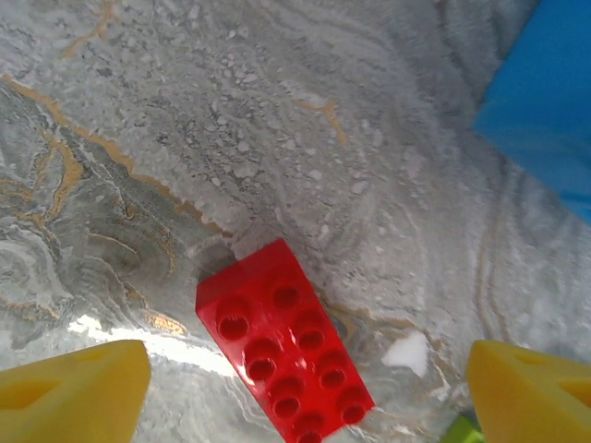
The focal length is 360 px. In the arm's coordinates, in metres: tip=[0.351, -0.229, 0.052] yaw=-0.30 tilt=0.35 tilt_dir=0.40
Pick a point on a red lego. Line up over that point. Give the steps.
Red lego: at (259, 308)
Spot straight below the gripper: (293, 333)
Offset right in the image ~ -0.009 m
Offset up in the image ~ 0.009 m
Image right, in the arm's axes = (cos(yaw), sin(yaw)) = (cos(-0.30), sin(-0.30)) = (0.955, -0.296)
Image up, in the arm's axes = (-sin(yaw), cos(yaw)) = (0.296, 0.955)
Move = offset right * image right + offset up * image up = -0.009 * (0.955, -0.296) + 0.009 * (0.296, 0.955) = (-0.006, 0.011) m
New position = tip + move = (0.351, -0.229) + (-0.006, 0.011) = (0.345, -0.218) m
Distance to move = sqrt((-0.006)**2 + 0.011**2) = 0.013 m
Lined up already (within 0.02 m)? 0.013 < 0.02, so yes
